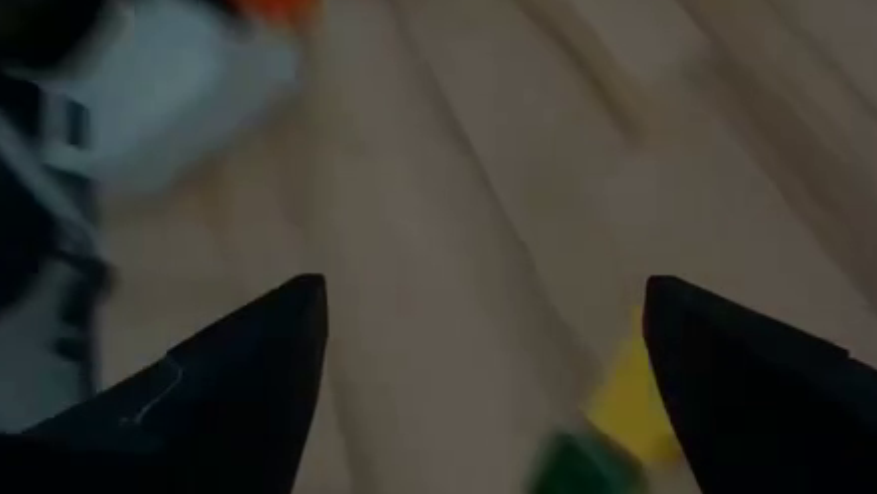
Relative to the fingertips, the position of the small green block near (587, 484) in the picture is lower.
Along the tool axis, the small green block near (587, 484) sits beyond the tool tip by 105 millimetres.
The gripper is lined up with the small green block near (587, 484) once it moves 51 millimetres to the right and 146 millimetres down.
